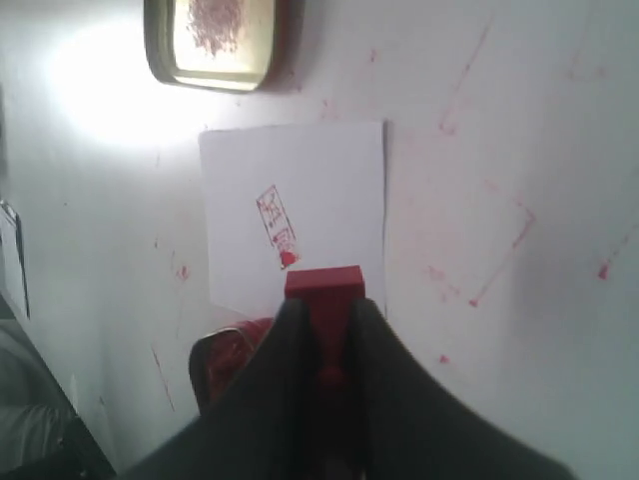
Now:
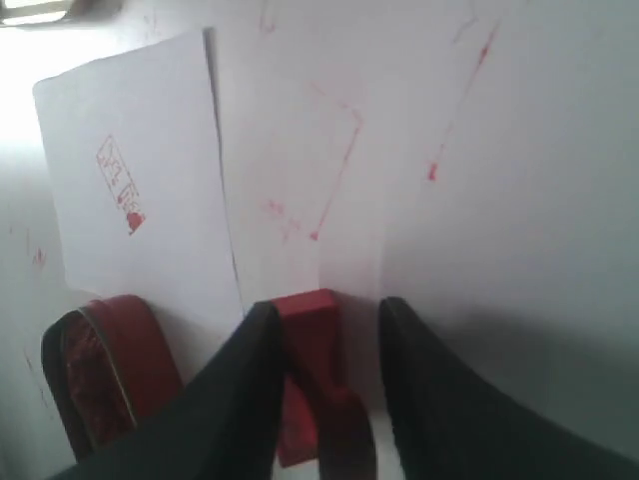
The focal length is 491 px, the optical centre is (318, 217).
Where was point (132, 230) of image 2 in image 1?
[284, 266]
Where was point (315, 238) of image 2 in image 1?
[474, 305]
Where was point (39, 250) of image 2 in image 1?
[184, 268]
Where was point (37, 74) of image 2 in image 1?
[206, 124]
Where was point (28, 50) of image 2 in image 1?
[199, 104]
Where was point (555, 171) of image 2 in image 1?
out of view
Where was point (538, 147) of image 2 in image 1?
out of view
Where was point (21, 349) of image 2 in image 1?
[149, 348]
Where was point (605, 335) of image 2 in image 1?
out of view
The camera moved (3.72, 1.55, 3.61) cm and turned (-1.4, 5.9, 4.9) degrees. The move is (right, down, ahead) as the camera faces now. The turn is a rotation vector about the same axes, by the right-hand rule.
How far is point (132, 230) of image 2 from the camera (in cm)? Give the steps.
In image 1: (284, 266)
Lens distortion: small
Without the rotation = (284, 266) rotated by (1.4, -5.9, -4.9) degrees = (237, 259)
Shift in x = 237 - 132 = 105 px
Pixels from centre = 237 - 318 = -81 px
Depth = (focal length * move right - pixels from centre * move ahead) / shift = (491 * 3.72 - (-81) * 3.61) / 105 = (1826.52 - (-292.41)) / 105 = 2118.93 / 105 = 20.2 cm
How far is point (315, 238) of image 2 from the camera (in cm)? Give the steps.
In image 1: (474, 305)
Lens distortion: small
Without the rotation = (474, 305) rotated by (1.4, -5.9, -4.9) degrees = (426, 279)
Shift in x = 426 - 315 = 111 px
Pixels from centre = 426 - 318 = 108 px
Depth = (focal length * move right - pixels from centre * move ahead) / shift = (491 * 3.72 - 108 * 3.61) / 111 = (1826.52 - 389.88) / 111 = 1436.64 / 111 = 12.9 cm
